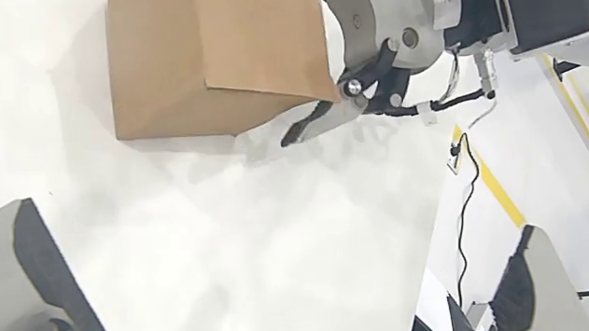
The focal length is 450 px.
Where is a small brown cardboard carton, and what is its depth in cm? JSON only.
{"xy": [214, 28], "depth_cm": 17.6}
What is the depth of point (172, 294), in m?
0.230
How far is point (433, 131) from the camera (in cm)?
48.2
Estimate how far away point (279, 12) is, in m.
0.197
